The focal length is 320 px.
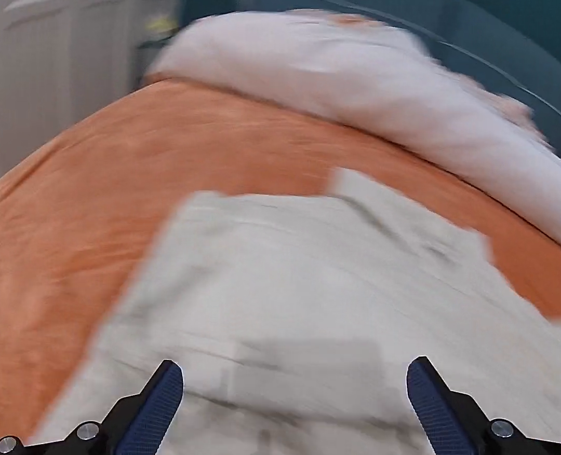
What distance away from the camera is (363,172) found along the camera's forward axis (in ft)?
1.75

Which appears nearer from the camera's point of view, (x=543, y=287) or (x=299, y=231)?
(x=299, y=231)

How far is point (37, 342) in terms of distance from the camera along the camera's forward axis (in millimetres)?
198

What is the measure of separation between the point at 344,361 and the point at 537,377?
8.84 inches

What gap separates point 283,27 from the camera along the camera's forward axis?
64.7 cm

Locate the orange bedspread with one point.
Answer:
[9, 268]

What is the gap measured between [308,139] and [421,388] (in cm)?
55.0

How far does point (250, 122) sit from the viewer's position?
599mm

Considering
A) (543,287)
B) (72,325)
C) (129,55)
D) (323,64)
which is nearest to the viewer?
(72,325)

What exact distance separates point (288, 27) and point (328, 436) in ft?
2.53

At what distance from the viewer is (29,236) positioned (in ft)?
0.91

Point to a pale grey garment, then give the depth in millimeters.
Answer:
[294, 304], 252 millimeters

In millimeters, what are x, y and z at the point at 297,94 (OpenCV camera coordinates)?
(35, -298, 671)

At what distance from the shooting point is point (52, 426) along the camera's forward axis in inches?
5.62

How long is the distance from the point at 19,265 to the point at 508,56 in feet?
5.91

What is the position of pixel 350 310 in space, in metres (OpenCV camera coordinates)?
(0.058, 0.068, 0.255)

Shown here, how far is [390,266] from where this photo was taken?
0.30m

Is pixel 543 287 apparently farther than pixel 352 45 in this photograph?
No

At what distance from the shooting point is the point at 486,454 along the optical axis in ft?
0.17
